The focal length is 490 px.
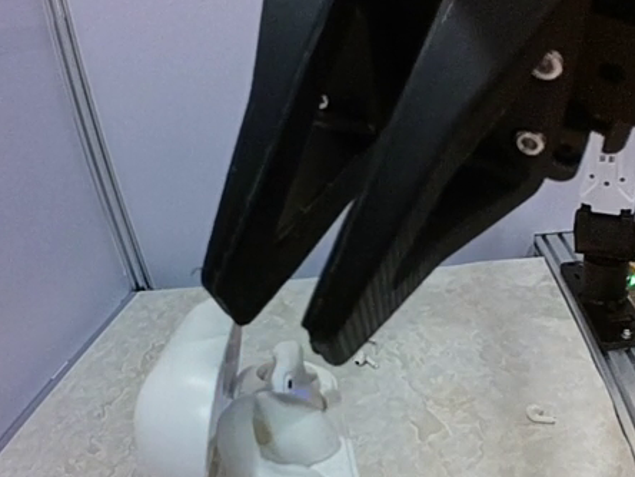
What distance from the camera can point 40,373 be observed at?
0.635m

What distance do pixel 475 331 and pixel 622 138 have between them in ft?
1.632

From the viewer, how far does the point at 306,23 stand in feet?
0.253

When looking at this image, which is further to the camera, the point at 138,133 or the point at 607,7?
the point at 138,133

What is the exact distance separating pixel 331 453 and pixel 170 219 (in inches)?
33.00

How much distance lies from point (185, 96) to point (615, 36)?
2.499 ft

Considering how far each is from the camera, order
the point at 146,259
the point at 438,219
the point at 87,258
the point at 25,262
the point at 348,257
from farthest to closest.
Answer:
the point at 146,259 > the point at 87,258 > the point at 25,262 > the point at 438,219 > the point at 348,257

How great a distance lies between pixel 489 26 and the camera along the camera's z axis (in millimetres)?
65

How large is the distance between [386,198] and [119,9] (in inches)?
32.67

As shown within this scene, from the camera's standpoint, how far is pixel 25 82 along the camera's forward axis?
656 mm

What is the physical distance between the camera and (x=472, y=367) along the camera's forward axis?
510 mm

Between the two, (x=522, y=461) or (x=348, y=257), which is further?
(x=522, y=461)

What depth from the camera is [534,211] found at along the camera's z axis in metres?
0.757

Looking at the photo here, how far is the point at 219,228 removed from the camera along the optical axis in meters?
0.076

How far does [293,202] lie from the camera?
3.71 inches

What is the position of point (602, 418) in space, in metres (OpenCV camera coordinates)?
(0.278, 0.169, 0.394)

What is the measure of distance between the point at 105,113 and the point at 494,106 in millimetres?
865

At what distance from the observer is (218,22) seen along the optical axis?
0.707 m

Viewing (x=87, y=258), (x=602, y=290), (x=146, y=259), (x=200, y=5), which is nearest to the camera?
(x=602, y=290)

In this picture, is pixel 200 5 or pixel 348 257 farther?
pixel 200 5

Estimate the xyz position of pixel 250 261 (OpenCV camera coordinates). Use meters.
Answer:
(-0.011, 0.004, 0.080)

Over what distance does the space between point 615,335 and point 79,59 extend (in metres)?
0.921

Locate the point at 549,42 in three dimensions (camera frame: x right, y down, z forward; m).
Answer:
(0.037, -0.031, 0.067)
